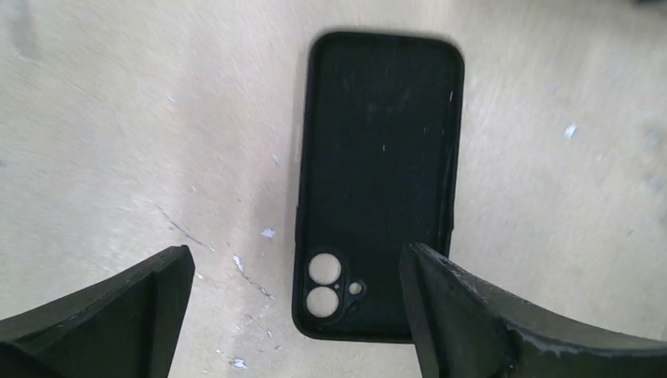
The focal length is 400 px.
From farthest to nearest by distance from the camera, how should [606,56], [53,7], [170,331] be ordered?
[606,56], [53,7], [170,331]

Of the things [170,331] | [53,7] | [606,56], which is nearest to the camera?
[170,331]

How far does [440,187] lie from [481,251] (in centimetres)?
4.2

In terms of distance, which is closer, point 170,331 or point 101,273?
point 170,331

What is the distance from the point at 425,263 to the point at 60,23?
0.197m

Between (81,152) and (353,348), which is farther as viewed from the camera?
(353,348)

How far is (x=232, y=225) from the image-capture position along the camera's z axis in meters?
0.200

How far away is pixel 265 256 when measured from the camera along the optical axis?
0.664ft

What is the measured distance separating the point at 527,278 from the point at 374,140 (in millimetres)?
112

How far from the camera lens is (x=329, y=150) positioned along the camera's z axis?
19.9cm

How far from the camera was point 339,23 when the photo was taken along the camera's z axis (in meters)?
0.195

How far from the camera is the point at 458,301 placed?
0.326 feet

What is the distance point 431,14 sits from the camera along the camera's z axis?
7.84 inches

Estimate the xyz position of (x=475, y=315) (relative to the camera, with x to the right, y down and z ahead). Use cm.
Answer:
(3.1, 2.8, 8.9)

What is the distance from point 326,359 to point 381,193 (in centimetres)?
9.2

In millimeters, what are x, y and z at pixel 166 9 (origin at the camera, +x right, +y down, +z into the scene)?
(-80, -86, 187)

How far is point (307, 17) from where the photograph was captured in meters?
0.194

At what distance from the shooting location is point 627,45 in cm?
21.0

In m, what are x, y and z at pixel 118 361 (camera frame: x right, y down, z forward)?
(-0.052, 0.042, 0.094)

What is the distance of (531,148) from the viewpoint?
21.1cm

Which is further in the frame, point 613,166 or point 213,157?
point 613,166

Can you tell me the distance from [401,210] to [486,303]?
11.6 cm

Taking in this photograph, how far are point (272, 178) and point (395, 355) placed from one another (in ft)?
0.376
